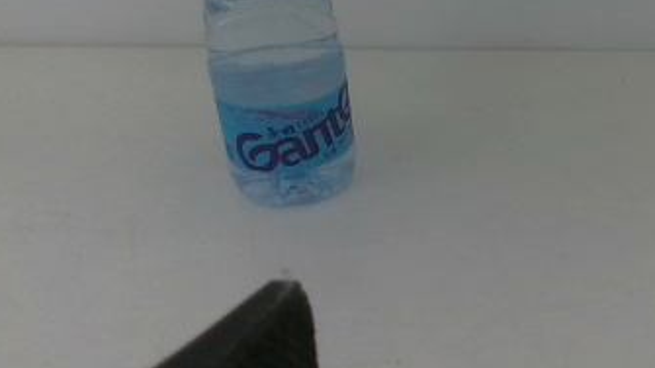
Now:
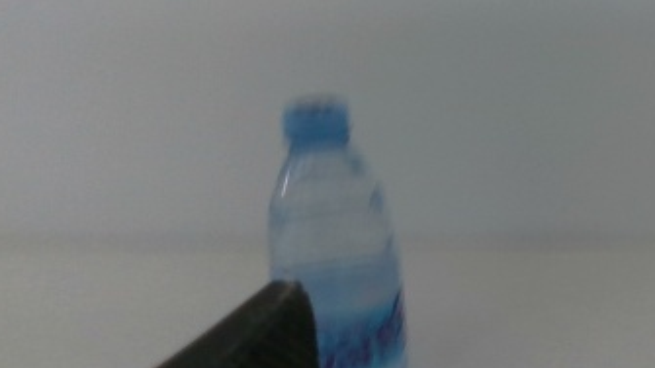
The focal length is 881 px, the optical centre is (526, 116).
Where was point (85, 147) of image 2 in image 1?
out of view
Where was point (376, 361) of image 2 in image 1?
[321, 156]
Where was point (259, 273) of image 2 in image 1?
[198, 74]
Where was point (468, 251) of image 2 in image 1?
[415, 56]
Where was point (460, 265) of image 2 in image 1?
[407, 69]
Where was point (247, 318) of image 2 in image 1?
on the gripper
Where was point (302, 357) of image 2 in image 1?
on the gripper
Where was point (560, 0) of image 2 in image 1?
out of view
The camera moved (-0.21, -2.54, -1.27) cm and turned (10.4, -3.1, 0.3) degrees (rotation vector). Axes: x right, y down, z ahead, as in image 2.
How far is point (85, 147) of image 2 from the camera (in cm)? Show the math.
Same point in image 1: out of view, so can't triangulate
Depth ≈ 65.4 cm
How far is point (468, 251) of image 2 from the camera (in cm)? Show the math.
Same point in image 1: (415, 56)
Lens distortion: small
With the camera's turn undone = (415, 56) rotated by (-10.4, 3.1, -0.3) degrees = (463, 217)
Parallax in y = 217 - 251 = -34 px
Pixels from centre = 217 - 116 = 101 px
Depth = (focal length × move down - pixels from centre × move ahead) / parallax = (881 × (-2.54) - 101 × (-1.27)) / (-34) = (-2237.74 - (-128.27)) / (-34) = -2109.47 / (-34) = 62.0 cm
